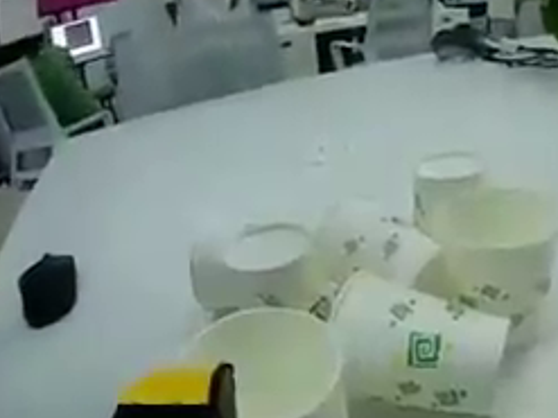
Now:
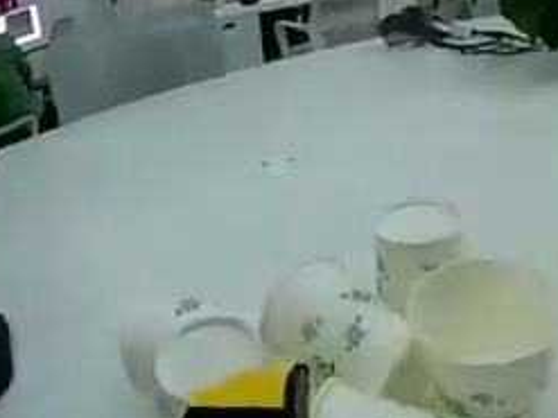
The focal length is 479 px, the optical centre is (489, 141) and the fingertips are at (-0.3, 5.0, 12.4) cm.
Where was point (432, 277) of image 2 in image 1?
[457, 200]
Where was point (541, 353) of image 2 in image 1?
[541, 245]
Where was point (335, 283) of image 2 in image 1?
[377, 211]
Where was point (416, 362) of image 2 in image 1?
[440, 268]
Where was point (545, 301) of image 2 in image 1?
[551, 214]
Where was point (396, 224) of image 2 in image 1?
[433, 167]
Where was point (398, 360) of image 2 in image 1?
[425, 265]
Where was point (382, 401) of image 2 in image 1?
[406, 289]
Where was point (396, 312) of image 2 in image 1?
[428, 236]
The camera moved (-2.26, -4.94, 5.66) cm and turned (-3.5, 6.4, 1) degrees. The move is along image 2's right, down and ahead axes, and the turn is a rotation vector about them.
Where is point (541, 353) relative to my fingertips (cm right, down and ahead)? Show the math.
In image 1: (541, 245)
Lens distortion: too large to triangulate
Depth ≈ 18.6 cm
Right of the camera ≈ 2.1 cm
Down from the camera ≈ 8.9 cm
Offset = (right, down, depth) − fingertips = (2.1, 8.9, 18.6) − (-0.3, 5.0, 12.4) = (2.4, 3.9, 6.2) cm
Between the fingers? no
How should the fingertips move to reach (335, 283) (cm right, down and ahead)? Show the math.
In image 1: (377, 211)
Lens distortion: too large to triangulate
Depth ≈ 24.8 cm
Right of the camera ≈ -8.6 cm
Down from the camera ≈ 7.9 cm
Offset = (right, down, depth) − fingertips = (-8.6, 7.9, 24.8) − (-0.3, 5.0, 12.4) = (-8.3, 2.9, 12.4) cm
Between the fingers? no
